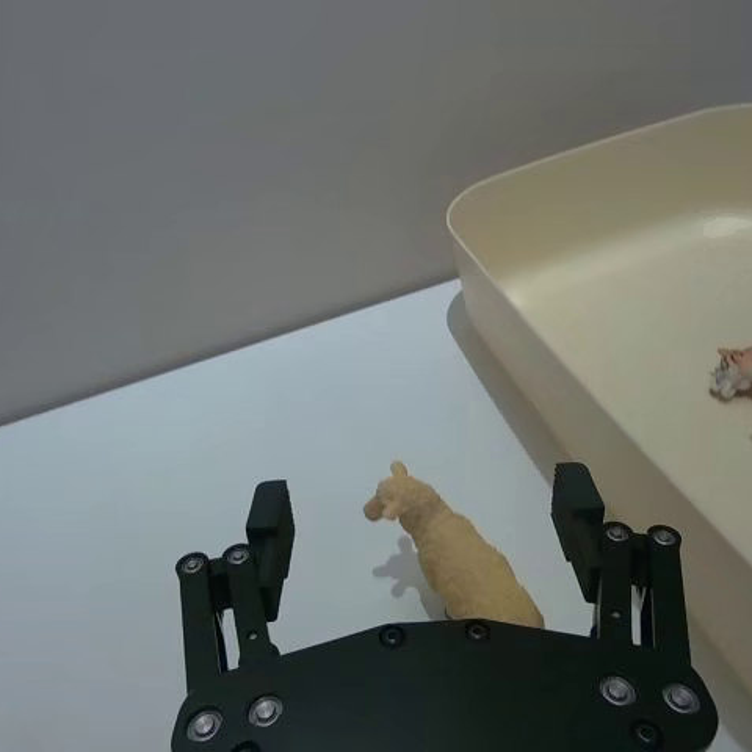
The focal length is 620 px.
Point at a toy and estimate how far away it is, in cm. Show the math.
Pixel: (464, 567)
Endpoints: (426, 579), (479, 535)
Apparent size = √((479 − 426)² + (579 − 535)²) = 69 px
True size ≈ 2.5 cm
Depth = focal length × true size ÷ apparent size = 620 × 2.5 ÷ 69 = 22.5 cm
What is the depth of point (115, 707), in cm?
24.8
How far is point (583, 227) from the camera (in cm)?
41.7
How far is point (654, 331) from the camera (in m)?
0.365
